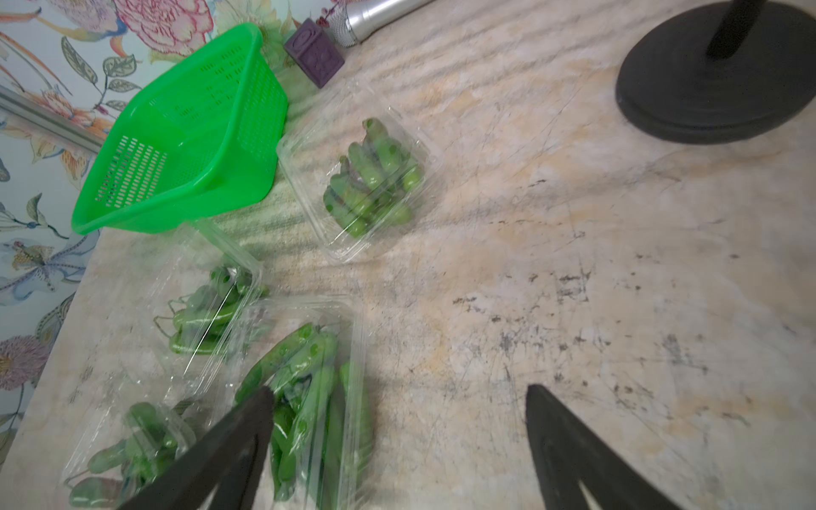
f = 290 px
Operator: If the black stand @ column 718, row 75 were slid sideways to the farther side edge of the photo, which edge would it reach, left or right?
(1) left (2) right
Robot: 1
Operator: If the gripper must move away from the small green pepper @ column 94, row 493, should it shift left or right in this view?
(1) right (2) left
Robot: 1
